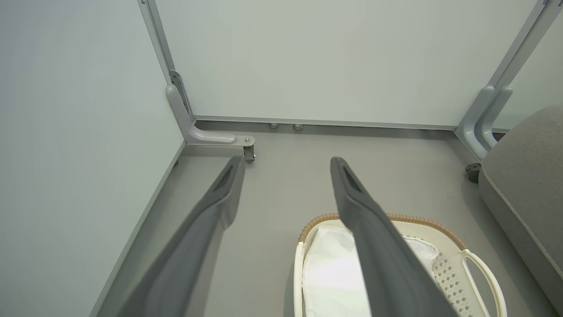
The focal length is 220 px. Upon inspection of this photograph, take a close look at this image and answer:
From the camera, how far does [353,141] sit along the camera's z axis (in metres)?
0.787

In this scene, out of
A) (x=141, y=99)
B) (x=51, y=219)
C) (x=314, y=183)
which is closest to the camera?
(x=51, y=219)

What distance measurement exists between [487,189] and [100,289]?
875 mm

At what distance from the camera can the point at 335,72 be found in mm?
627

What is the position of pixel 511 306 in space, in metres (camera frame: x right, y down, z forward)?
(0.488, 0.330, 0.415)

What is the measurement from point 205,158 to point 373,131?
62.7cm

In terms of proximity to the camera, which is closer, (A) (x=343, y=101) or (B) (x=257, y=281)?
(B) (x=257, y=281)

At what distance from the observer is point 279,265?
48.1cm

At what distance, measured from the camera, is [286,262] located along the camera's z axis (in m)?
0.485

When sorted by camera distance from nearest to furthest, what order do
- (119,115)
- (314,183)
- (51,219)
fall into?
(51,219) < (119,115) < (314,183)

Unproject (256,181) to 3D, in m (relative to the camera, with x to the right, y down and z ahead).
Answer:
(-0.076, 0.090, 0.650)

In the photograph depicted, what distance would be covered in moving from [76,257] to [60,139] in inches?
7.12

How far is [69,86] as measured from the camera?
28.9 cm

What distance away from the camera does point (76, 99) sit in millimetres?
302

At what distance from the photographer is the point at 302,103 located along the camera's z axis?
27.57 inches

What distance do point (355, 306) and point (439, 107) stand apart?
65.3 centimetres

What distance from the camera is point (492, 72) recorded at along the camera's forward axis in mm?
608

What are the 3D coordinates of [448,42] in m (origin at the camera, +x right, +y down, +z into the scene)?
(0.450, -0.293, 0.560)

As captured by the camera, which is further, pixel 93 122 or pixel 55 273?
pixel 93 122

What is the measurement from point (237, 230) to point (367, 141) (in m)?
0.545

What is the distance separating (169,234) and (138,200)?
0.128 m

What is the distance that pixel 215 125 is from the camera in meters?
0.823

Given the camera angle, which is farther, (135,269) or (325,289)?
(135,269)
